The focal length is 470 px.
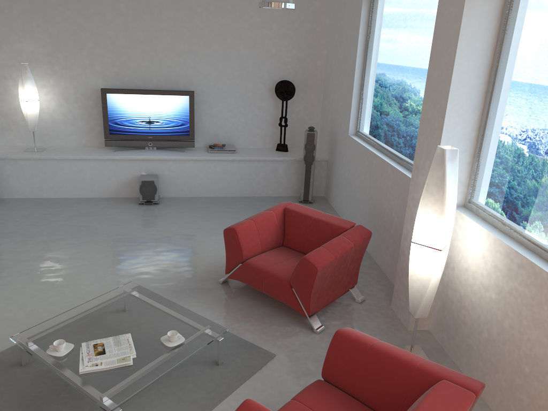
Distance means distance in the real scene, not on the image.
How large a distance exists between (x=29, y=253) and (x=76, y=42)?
3.31 m

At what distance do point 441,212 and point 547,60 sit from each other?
117cm

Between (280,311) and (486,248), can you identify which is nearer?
(486,248)

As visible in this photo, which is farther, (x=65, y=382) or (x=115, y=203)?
(x=115, y=203)

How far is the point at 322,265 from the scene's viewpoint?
4052mm

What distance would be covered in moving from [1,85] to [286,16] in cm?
435

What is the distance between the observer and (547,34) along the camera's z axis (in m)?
3.03

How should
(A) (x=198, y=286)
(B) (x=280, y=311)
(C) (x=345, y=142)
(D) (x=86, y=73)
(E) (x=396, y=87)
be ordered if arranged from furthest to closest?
(D) (x=86, y=73)
(C) (x=345, y=142)
(E) (x=396, y=87)
(A) (x=198, y=286)
(B) (x=280, y=311)

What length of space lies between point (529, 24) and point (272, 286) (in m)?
2.86

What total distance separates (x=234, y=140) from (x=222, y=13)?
1.94 meters

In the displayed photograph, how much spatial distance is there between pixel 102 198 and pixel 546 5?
608cm

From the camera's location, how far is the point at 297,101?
25.4ft

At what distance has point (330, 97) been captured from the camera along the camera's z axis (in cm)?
734

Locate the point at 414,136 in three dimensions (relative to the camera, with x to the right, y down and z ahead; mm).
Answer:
(1437, -709, 4855)

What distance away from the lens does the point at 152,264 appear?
17.2 ft

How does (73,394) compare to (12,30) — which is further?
(12,30)

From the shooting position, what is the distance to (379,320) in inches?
174

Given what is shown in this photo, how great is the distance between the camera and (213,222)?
647 cm

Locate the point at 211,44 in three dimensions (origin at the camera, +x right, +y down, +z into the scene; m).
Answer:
(-0.96, -2.45, 7.23)

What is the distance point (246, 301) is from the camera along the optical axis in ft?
15.2

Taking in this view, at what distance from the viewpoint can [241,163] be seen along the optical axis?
7333 millimetres

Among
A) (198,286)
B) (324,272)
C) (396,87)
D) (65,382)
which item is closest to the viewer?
(65,382)

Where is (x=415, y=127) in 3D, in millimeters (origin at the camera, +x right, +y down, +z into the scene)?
(1438, -800, 4841)
